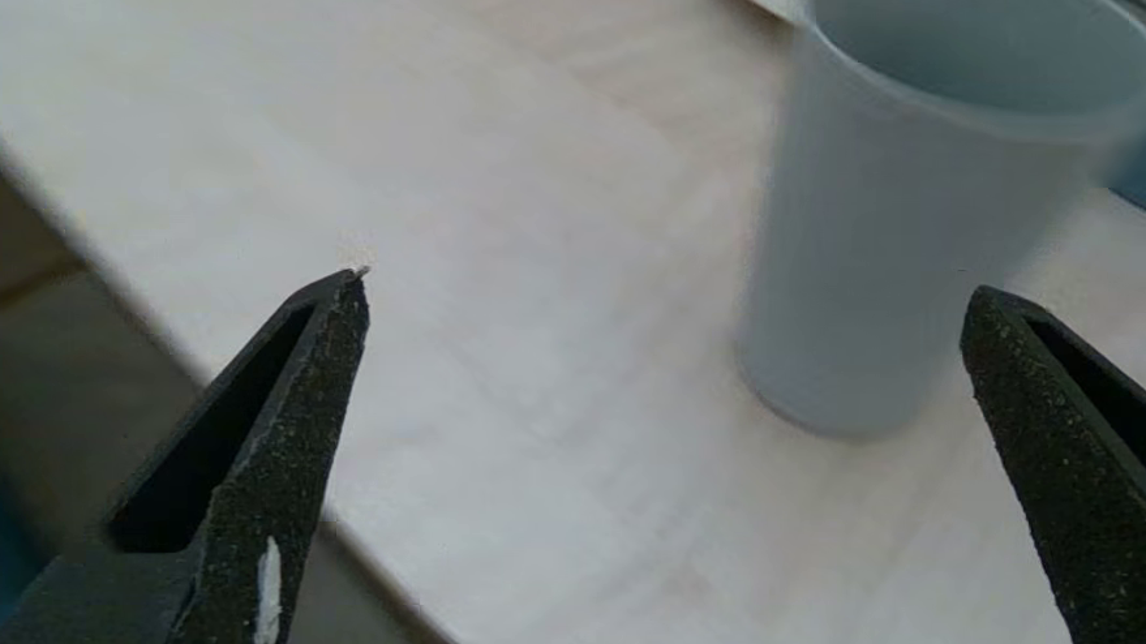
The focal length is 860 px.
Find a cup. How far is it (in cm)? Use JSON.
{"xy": [983, 84], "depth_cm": 21.8}
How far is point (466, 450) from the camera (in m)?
0.234
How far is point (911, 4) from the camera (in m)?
0.212
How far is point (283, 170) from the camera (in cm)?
31.9
